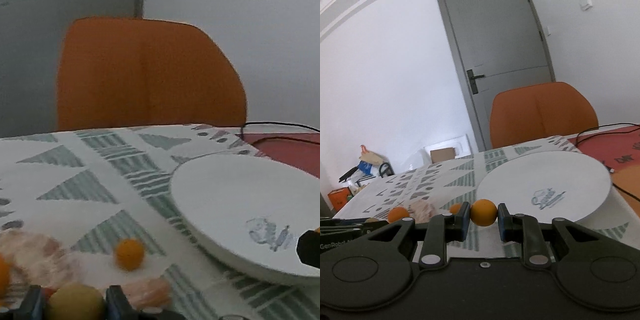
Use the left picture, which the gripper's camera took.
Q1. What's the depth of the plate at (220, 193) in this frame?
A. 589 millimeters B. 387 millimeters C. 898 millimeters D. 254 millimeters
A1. B.

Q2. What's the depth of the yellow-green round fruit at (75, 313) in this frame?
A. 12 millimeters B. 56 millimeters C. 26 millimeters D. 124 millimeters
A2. D.

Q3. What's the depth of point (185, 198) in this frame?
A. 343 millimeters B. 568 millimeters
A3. A.

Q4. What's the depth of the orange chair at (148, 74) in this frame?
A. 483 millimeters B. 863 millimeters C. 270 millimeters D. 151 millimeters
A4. B.

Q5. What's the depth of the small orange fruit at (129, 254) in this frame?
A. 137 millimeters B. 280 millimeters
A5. B.

